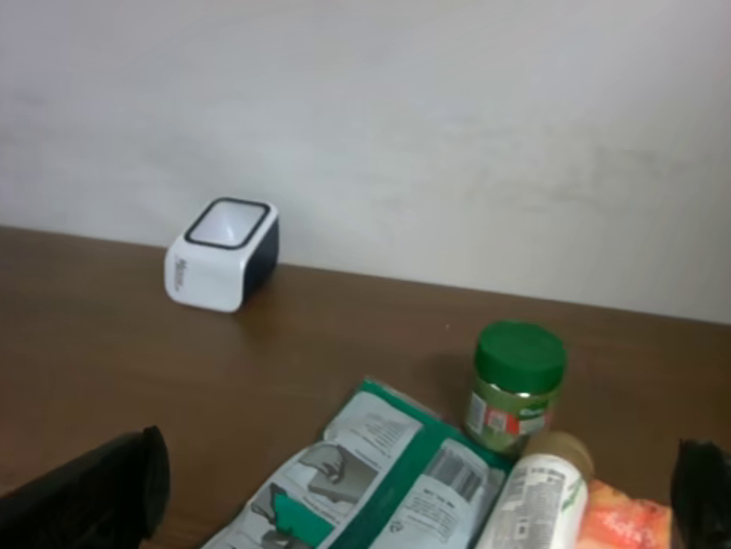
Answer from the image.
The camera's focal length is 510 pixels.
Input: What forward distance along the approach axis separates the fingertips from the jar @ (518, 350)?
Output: Still 24.0 cm.
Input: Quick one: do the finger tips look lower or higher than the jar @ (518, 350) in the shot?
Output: In the shot, the finger tips appear lower than the jar @ (518, 350).
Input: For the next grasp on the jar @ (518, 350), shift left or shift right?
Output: Easy: right.
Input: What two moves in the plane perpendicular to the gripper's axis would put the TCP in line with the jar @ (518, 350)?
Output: You'd move 7.7 cm right and 12.7 cm down.
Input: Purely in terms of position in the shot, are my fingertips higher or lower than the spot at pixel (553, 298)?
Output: In the shot, the fingertips appear lower than the spot at pixel (553, 298).
